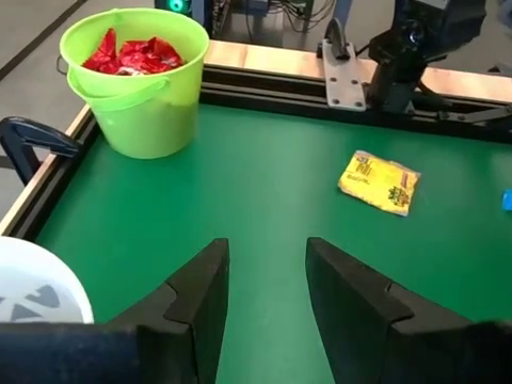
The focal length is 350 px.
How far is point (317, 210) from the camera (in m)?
0.364
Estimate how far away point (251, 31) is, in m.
2.276
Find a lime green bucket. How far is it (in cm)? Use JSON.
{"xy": [144, 106], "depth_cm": 33.1}
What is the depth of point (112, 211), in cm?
34.9
